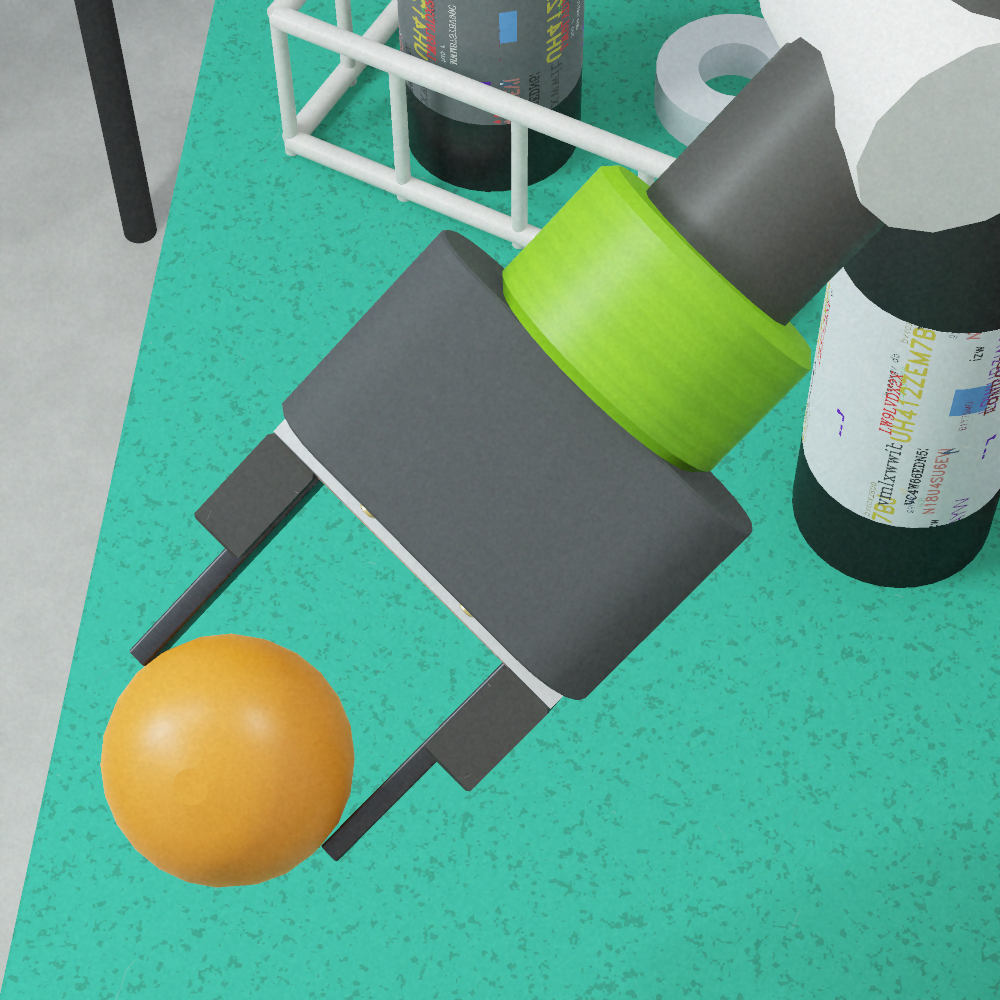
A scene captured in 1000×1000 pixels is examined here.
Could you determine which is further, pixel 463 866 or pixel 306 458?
pixel 463 866

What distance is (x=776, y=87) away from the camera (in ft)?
1.72

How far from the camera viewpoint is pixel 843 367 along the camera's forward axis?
77.2cm

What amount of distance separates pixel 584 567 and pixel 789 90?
120mm

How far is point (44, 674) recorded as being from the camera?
5.518ft

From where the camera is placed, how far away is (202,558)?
2.823ft

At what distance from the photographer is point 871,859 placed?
30.98 inches

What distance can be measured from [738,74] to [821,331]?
253mm

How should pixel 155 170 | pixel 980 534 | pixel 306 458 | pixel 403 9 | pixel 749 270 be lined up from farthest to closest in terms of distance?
pixel 155 170 → pixel 403 9 → pixel 980 534 → pixel 306 458 → pixel 749 270

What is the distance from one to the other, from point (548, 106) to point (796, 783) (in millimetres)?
305

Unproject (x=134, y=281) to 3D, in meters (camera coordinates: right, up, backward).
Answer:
(-0.304, 0.182, -1.899)

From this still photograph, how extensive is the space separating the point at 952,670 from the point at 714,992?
155 millimetres

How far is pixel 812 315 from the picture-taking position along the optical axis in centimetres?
92.6

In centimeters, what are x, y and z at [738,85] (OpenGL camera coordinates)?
(10.5, 18.2, -100.1)

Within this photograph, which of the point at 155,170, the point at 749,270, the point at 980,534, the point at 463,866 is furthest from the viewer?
the point at 155,170

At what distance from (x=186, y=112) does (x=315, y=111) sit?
106.4 centimetres

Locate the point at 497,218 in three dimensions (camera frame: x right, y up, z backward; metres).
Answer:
(-0.001, 0.116, -0.943)

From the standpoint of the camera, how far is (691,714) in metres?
0.82

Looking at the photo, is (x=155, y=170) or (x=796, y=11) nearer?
(x=796, y=11)

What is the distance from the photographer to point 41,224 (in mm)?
1936

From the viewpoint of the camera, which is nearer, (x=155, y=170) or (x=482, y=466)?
(x=482, y=466)

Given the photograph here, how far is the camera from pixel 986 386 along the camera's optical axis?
0.75m

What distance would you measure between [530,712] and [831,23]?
0.584 feet
